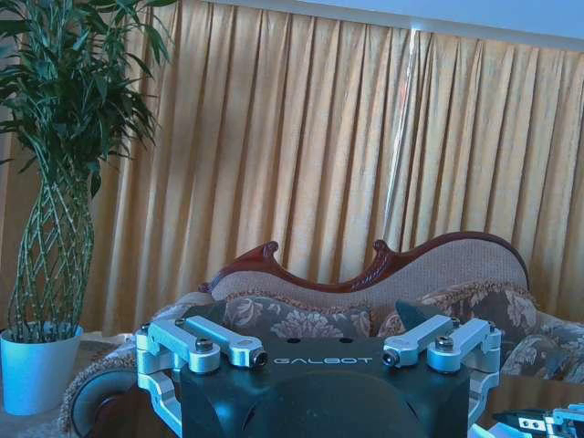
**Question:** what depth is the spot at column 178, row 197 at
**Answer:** 93.7 in or so.

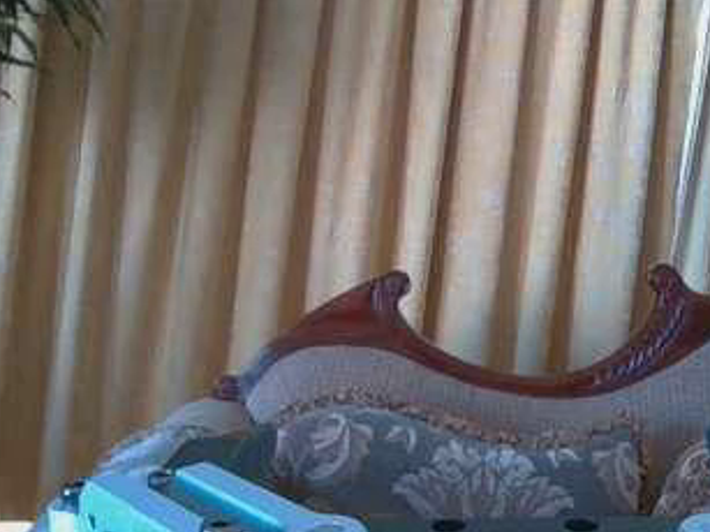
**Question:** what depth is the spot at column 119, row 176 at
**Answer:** 97.4 in or so.

